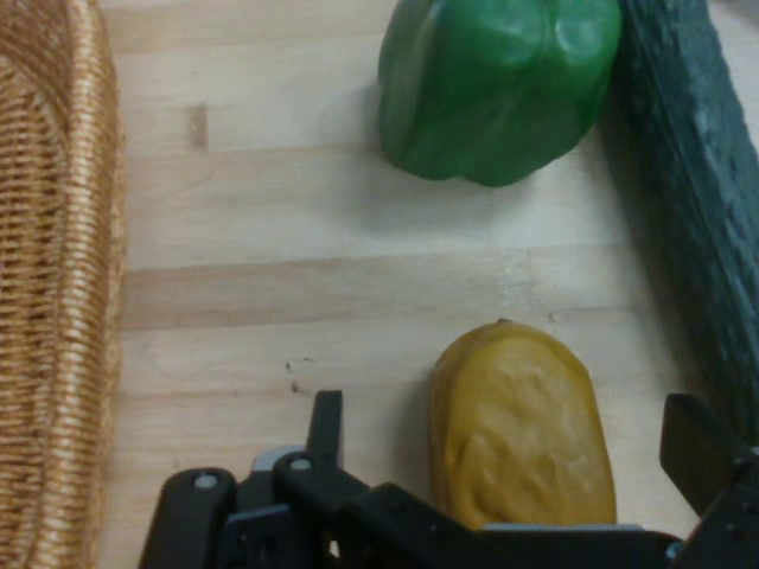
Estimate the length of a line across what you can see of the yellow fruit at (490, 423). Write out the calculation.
Actual span ≈ 4.9 cm
Edge pixels: (430, 426), (599, 420)
Span in pixels = √((599 - 430)² + (426 - 420)²) = 169 px
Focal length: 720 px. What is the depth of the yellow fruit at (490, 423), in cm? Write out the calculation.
Depth = focal length × actual span / span in pixels = 720 × 4.9 / 169 = 20.9 cm
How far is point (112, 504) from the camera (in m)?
0.254
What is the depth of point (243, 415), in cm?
25.7
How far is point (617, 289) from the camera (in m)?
0.255
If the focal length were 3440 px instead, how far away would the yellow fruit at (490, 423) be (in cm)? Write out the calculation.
Depth = focal length × actual span / span in pixels = 3440 × 4.9 / 169 = 99.7 cm
